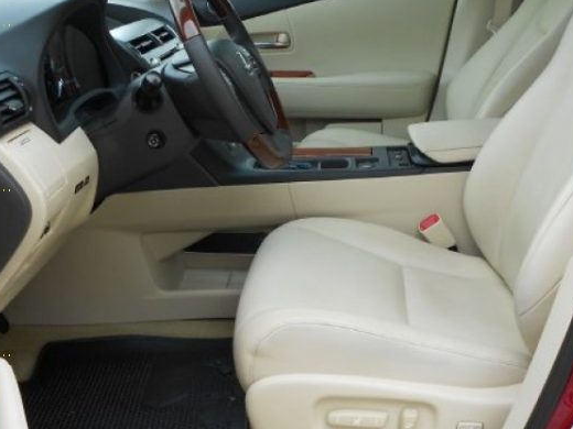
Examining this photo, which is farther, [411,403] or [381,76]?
[381,76]

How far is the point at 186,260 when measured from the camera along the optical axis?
8.33 feet

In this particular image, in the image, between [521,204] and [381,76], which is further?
[381,76]

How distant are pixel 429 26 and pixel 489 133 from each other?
1233mm

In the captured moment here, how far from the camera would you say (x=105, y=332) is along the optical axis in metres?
2.38

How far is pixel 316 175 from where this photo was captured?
7.88 ft

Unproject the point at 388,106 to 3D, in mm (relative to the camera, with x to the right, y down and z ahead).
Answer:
(380, -404, 3414)

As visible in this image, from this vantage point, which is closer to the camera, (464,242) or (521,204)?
(521,204)

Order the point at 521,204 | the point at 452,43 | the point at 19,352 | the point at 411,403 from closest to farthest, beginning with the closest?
the point at 411,403, the point at 521,204, the point at 19,352, the point at 452,43

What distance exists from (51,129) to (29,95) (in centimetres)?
9

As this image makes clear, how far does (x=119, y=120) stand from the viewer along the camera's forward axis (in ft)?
6.88

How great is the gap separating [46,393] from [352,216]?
871 millimetres

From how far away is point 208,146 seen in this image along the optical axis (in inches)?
93.6

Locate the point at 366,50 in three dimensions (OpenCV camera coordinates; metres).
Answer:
(0.32, -0.65, 3.62)

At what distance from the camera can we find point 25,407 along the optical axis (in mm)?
2049

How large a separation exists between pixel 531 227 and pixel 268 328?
0.59 meters

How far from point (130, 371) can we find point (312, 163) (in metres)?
0.72

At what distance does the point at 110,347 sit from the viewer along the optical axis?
7.59 ft

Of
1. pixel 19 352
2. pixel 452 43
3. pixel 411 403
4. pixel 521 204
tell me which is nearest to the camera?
pixel 411 403

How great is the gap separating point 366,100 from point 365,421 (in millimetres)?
2031

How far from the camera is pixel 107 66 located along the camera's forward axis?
2237 mm

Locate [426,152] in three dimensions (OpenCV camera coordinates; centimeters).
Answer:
(37, -16, 239)

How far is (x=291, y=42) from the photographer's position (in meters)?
3.62
